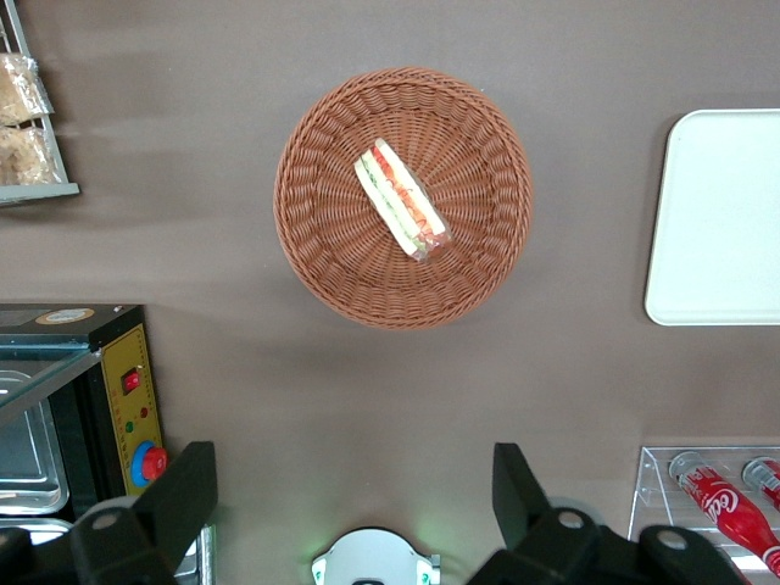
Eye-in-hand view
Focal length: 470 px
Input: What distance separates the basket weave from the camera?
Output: around 21.7 in
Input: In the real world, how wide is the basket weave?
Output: around 11.4 in
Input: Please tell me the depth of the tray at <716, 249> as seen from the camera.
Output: around 23.4 in
